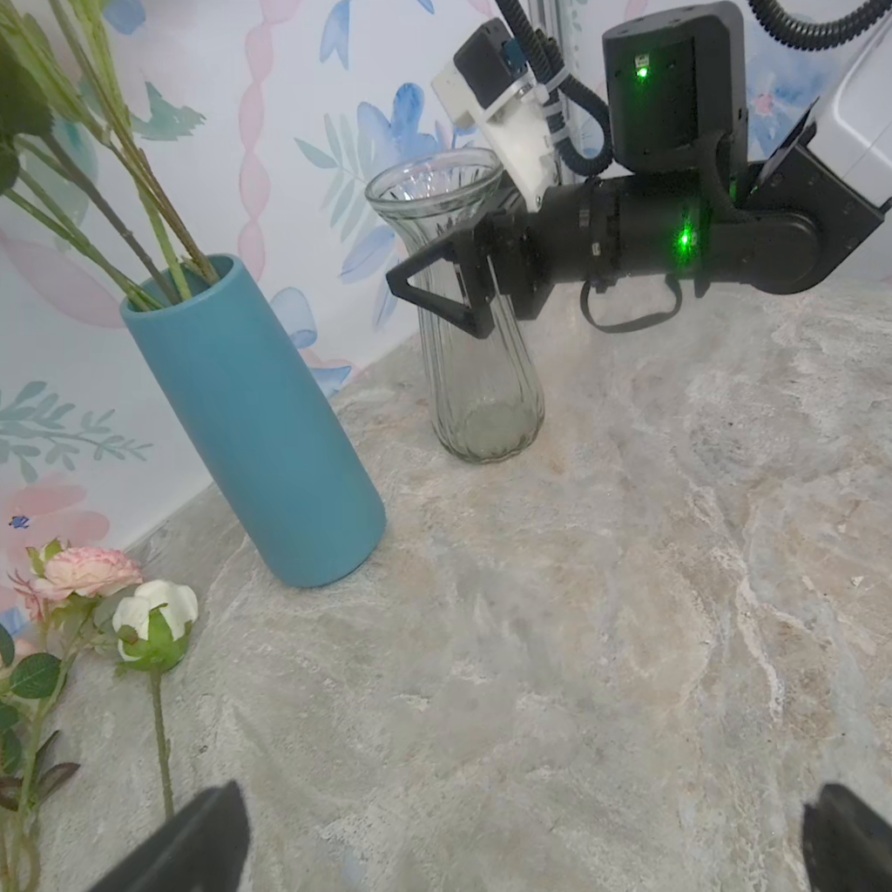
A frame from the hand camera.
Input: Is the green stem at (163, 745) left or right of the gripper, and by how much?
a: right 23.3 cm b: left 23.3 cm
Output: b
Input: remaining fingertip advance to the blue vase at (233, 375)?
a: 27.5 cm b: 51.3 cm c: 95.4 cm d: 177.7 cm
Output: a
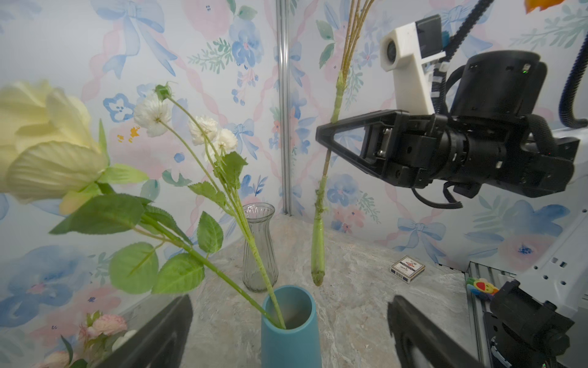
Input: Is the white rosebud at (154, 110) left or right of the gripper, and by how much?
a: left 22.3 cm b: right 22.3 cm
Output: a
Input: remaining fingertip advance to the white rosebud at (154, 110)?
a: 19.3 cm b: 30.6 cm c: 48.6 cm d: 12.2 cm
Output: b
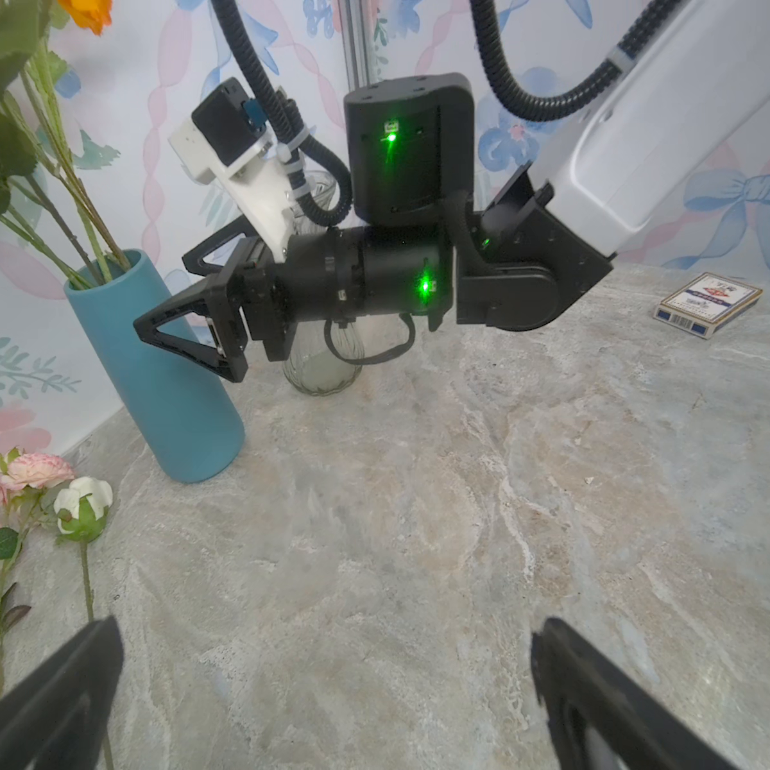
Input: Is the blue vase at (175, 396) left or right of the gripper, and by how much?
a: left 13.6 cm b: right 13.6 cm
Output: a
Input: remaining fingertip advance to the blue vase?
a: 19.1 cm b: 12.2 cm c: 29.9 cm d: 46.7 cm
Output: c
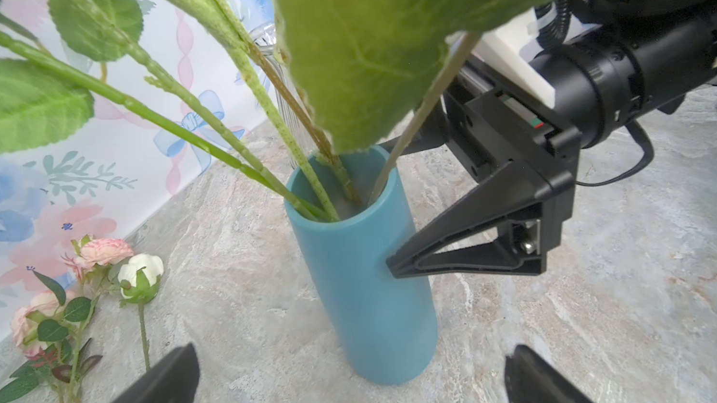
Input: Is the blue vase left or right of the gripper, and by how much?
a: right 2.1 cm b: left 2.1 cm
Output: a
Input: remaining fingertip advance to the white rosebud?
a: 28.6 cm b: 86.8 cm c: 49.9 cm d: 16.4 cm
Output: a
